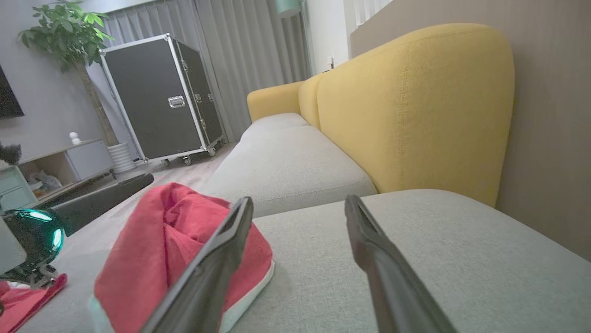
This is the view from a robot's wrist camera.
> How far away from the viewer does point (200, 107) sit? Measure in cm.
261 centimeters
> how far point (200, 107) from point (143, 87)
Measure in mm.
568 millimeters
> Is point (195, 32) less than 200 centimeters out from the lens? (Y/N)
N
